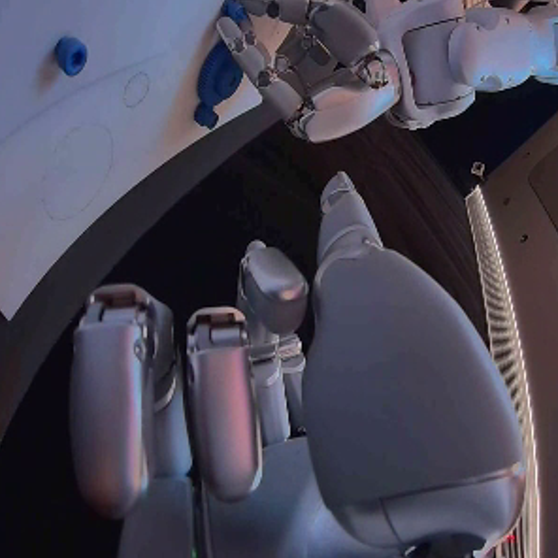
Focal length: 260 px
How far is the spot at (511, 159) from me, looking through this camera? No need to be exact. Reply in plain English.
Measured from the camera, the spot at (511, 159) is 191 cm away.
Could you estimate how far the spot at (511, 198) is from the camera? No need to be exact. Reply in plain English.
In camera coordinates, the spot at (511, 198) has a depth of 177 cm.
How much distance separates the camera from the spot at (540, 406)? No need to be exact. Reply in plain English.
Measured from the camera, the spot at (540, 406) is 95 cm away.
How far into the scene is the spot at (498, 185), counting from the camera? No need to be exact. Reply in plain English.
In camera coordinates, the spot at (498, 185) has a depth of 198 cm.
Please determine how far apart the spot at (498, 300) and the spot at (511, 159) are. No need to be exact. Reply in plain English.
Straight-line distance, the spot at (498, 300) to the spot at (511, 159): 151 cm.
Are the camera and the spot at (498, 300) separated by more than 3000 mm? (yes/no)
no
